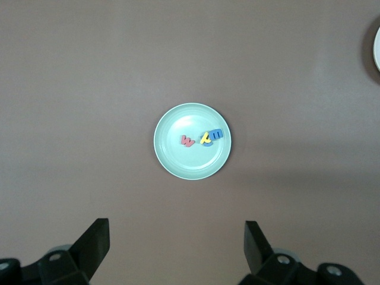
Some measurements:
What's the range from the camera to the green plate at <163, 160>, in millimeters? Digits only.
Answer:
612
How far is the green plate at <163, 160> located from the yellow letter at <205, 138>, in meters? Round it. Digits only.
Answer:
0.12
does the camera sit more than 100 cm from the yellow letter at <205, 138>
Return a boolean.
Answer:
False
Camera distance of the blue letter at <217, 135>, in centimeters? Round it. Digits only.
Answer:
59
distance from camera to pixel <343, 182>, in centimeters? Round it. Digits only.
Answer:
60
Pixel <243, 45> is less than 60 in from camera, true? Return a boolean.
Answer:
True
